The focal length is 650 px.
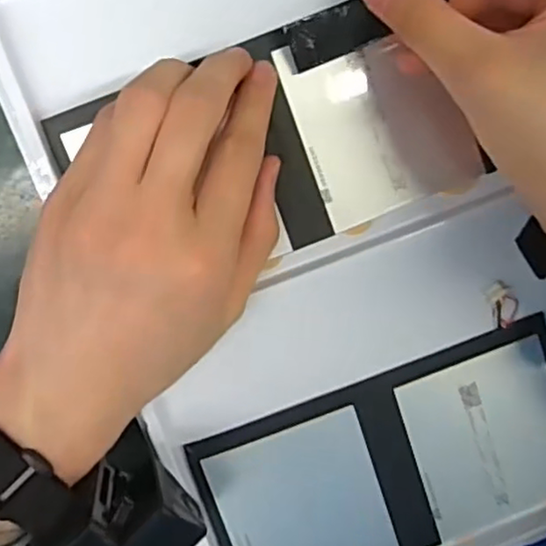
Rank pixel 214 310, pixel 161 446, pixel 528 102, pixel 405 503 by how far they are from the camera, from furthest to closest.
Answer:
pixel 405 503 > pixel 161 446 > pixel 214 310 > pixel 528 102

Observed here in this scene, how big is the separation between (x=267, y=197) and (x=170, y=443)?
4.78 inches

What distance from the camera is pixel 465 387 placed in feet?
1.030

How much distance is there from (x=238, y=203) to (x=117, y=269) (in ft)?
0.161

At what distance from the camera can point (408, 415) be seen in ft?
1.023

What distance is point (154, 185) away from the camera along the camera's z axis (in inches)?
8.49

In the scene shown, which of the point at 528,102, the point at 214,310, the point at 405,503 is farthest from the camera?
the point at 405,503

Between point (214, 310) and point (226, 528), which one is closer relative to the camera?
point (214, 310)

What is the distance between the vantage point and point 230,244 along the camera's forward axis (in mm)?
230

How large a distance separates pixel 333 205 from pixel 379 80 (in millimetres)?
57

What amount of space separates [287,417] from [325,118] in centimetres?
13.8

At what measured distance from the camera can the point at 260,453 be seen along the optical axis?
1.029 ft

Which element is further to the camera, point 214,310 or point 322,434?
point 322,434

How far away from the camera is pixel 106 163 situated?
21.8 centimetres

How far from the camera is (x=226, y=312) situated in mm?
254

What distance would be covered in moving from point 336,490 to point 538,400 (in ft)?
0.341

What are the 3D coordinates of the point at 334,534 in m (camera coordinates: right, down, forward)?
(0.029, 0.124, 0.328)

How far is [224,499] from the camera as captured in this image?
1.022 feet

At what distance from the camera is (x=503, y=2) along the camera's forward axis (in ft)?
0.845

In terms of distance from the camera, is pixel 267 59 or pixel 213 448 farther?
pixel 213 448

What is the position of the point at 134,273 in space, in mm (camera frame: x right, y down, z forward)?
(-47, 0, 220)

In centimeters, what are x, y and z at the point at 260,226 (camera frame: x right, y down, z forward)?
(-0.5, -1.8, 25.7)

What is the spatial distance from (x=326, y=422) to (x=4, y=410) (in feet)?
0.475
